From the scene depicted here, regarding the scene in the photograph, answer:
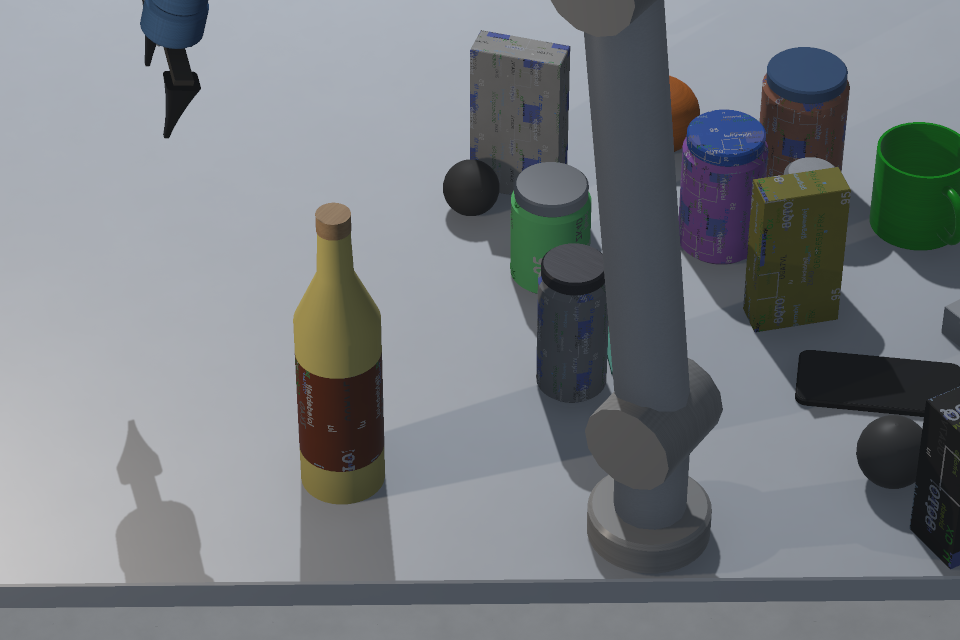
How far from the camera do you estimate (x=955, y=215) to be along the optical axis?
9.501ft

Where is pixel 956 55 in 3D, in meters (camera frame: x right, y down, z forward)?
(0.510, -0.283, 3.209)

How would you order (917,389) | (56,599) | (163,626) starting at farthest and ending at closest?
(163,626)
(917,389)
(56,599)

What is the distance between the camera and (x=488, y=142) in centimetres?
298.7

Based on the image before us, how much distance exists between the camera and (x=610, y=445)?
2544 mm

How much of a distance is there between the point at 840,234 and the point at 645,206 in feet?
1.505

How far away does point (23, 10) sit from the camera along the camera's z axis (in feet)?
10.732

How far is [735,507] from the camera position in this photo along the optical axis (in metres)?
2.676

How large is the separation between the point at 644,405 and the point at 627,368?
0.126ft

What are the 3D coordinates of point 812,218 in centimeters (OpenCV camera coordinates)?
(30.9, -9.4, 278.3)

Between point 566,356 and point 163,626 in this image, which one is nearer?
point 566,356

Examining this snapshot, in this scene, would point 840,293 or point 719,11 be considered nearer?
point 840,293

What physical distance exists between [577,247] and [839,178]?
10.26 inches

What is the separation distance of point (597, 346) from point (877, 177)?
1.255 ft

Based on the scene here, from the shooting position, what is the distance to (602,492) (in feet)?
8.661

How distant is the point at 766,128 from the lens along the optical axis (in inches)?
116.71

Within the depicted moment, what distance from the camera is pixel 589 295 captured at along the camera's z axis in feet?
8.856
